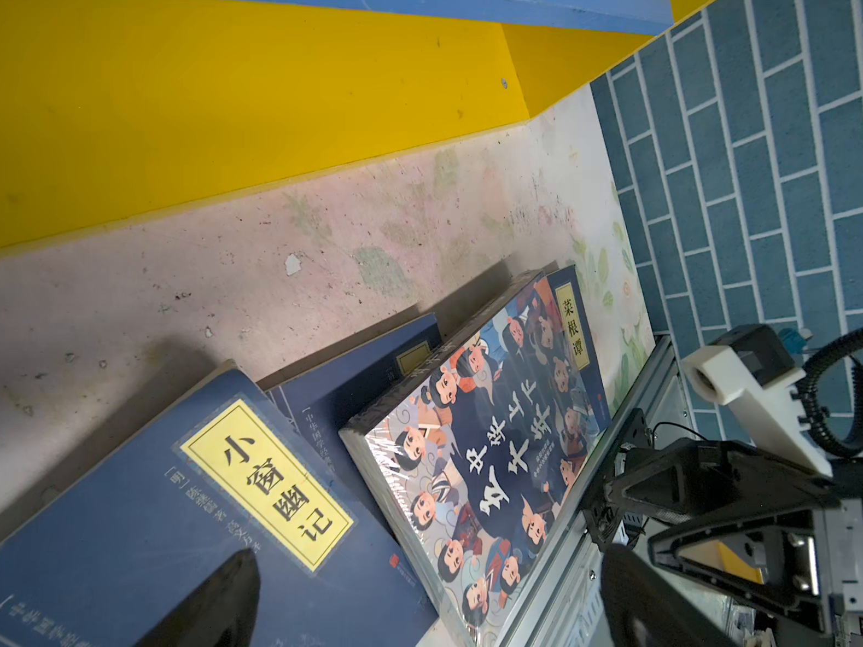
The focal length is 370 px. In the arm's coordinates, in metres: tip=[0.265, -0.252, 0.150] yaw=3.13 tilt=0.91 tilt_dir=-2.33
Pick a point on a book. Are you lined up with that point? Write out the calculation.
Book: pixel (469, 447)
Where the gripper would land, going straight down: (266, 490)
Gap right in the picture ≈ 0.128 m
Gap up in the picture ≈ 0.011 m
Picture right, in the arm's axes = (cos(yaw), sin(yaw)) = (cos(3.13), sin(3.13)) = (-1.000, 0.012)
Picture up, in the arm's axes = (-sin(yaw), cos(yaw)) = (-0.012, -1.000)
Move = gap right × picture right + gap up × picture up = 0.128 × (-1.000, 0.012) + 0.011 × (-0.012, -1.000) = (-0.128, -0.009) m
New position = tip + move = (0.265, -0.252) + (-0.128, -0.009) = (0.137, -0.261) m
Length of the move = √((-0.128)² + (-0.009)²) = 0.128 m
Lined up (within 0.02 m)? 0.128 ≥ 0.02, so no
